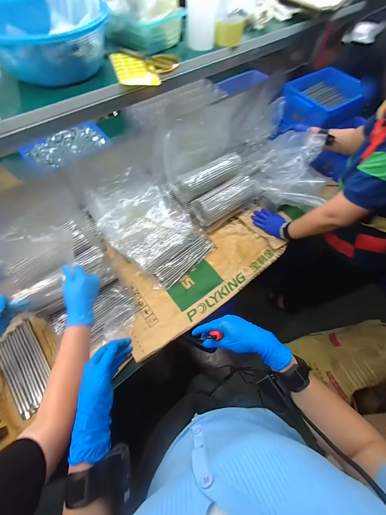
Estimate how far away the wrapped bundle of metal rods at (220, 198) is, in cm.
78.5
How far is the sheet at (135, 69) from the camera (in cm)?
50.0
